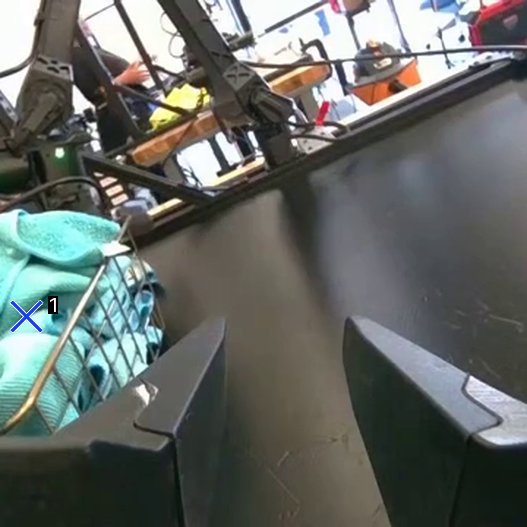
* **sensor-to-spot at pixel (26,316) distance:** 11.9 inches
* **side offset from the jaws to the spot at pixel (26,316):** 6.2 inches to the left
